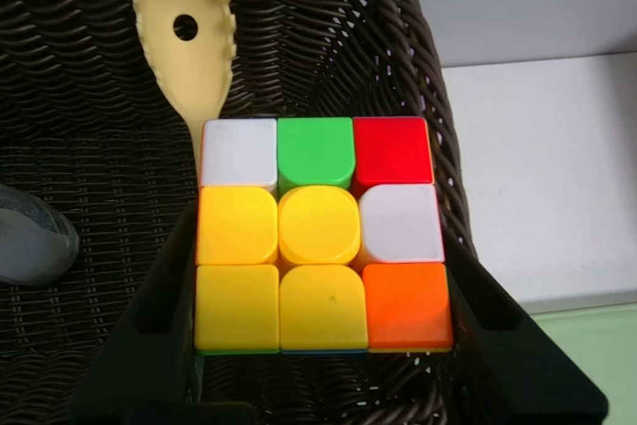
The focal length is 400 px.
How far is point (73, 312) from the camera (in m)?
0.22
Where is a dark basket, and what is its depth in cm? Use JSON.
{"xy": [18, 85], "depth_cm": 19.9}
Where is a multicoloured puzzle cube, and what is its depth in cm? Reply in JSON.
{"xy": [320, 274], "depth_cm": 9.6}
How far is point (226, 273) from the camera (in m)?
0.10
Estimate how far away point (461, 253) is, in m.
0.11
